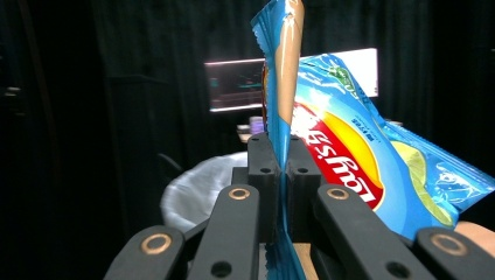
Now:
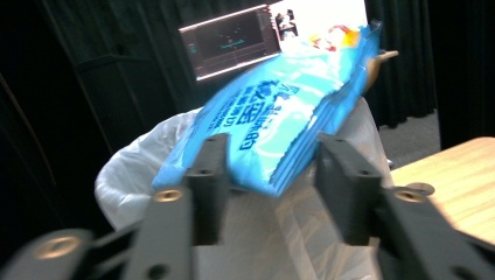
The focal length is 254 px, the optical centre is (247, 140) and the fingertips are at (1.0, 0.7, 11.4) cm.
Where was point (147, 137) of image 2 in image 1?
[196, 174]
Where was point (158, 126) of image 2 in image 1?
[203, 165]
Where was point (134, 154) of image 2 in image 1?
[184, 187]
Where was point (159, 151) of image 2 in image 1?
[201, 186]
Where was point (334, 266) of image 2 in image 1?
out of view
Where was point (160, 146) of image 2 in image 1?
[203, 183]
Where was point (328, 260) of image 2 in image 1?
out of view
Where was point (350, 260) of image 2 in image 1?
out of view
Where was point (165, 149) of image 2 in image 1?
[205, 185]
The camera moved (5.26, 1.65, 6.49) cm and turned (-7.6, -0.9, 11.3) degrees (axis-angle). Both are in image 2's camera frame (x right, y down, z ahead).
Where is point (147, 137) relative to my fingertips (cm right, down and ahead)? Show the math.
Same point in image 1: (196, 174)
Lens distortion: small
Corrected for the turn = (196, 174) rotated by (7.6, 0.9, -11.3) degrees = (205, 149)
Shift in x = 205 - 147 = 58 px
Pixels from centre = 205 - 247 = -42 px
Depth = (focal length · move right - pixels from centre · move ahead) / shift = (254 · 5.26 - (-42) · 6.49) / 58 = (1336.04 - (-272.58)) / 58 = 1608.62 / 58 = 27.7 cm
Right of the camera = (x - centre x) · depth / focal length = (147 - 247) · 27.7 / 254 = -10.9 cm
Down from the camera = (y - centre y) · depth / focal length = (137 - 140) · 27.7 / 254 = -0.3 cm
From the fingertips = (right, down, depth) - fingertips = (-10.9, -0.3, 27.7) - (1.0, 0.7, 11.4) = (-11.9, -1.0, 16.3) cm
Would closing now pinch that exact spot? no
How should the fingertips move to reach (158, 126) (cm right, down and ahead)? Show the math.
Same point in image 1: (203, 165)
Lens distortion: small
Corrected for the turn = (203, 165) rotated by (7.6, 0.9, -11.3) degrees = (210, 139)
Shift in x = 210 - 158 = 52 px
Pixels from centre = 210 - 247 = -37 px
Depth = (focal length · move right - pixels from centre · move ahead) / shift = (254 · 5.26 - (-37) · 6.49) / 52 = (1336.04 - (-240.13)) / 52 = 1576.17 / 52 = 30.3 cm
Right of the camera = (x - centre x) · depth / focal length = (158 - 247) · 30.3 / 254 = -10.6 cm
Down from the camera = (y - centre y) · depth / focal length = (126 - 140) · 30.3 / 254 = -1.7 cm
From the fingertips = (right, down, depth) - fingertips = (-10.6, -1.7, 30.3) - (1.0, 0.7, 11.4) = (-11.6, -2.4, 18.9) cm
Would closing now pinch that exact spot? no
